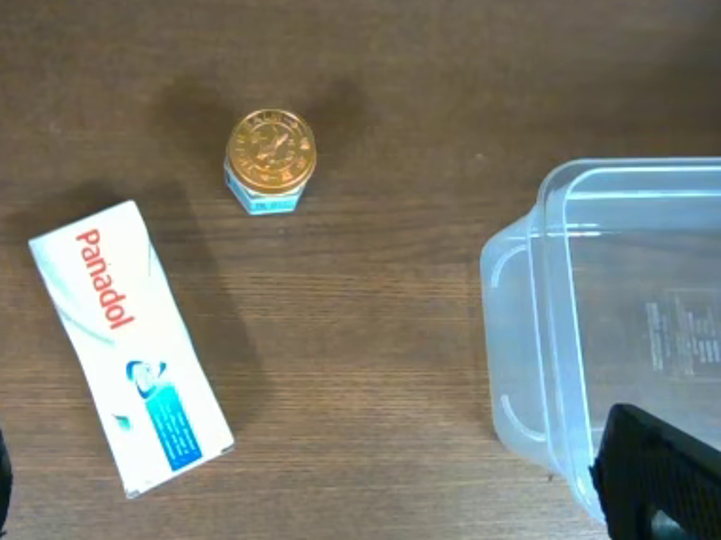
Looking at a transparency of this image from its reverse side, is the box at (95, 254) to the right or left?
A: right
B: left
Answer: A
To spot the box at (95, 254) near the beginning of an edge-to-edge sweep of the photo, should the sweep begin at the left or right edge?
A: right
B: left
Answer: B
